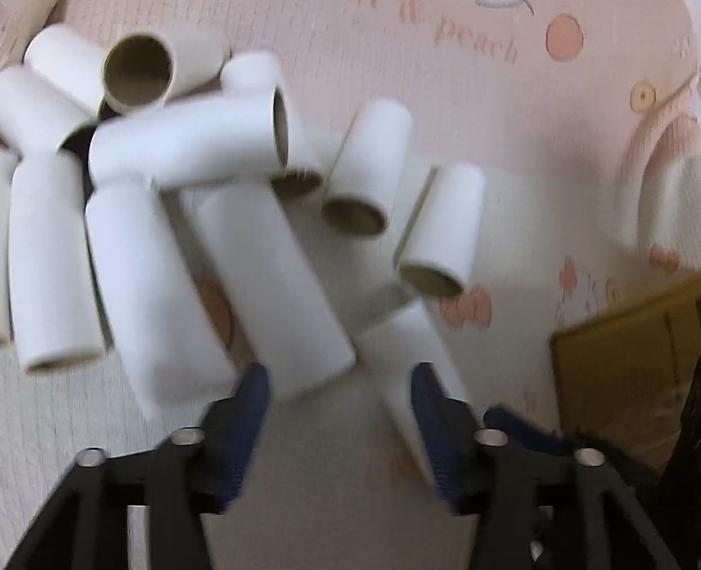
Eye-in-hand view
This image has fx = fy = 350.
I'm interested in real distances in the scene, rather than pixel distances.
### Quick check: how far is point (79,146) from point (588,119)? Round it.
It's about 19 in.

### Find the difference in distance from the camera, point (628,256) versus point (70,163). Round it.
Around 8 in deeper.

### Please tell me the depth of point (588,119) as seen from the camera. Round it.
12 in or so.

